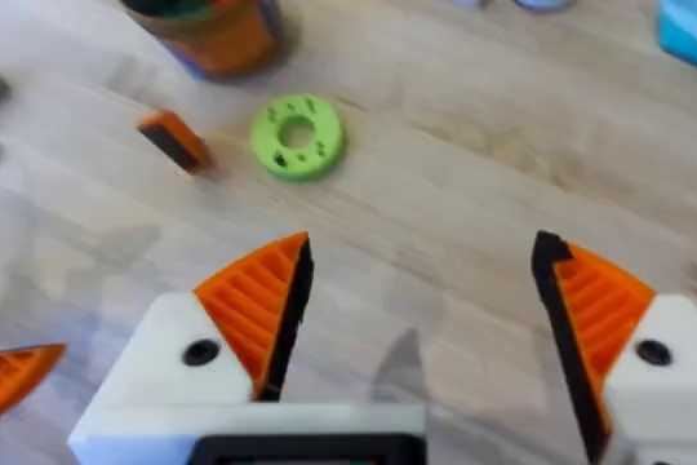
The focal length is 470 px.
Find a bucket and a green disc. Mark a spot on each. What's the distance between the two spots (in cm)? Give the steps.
Bucket: at (218, 34), depth ≈ 42.9 cm
Green disc: at (301, 162), depth ≈ 44.9 cm
Gap in the image plane ≈ 13.4 cm
Depth gap = 44.9 − 42.9 = 2.0 cm
Distance = √(gap in the image plane² + depth gap²) = √(13.4² + 2.0²) = 13.5 cm
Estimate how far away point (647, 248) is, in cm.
43.1
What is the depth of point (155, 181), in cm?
46.9
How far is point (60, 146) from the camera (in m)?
0.484
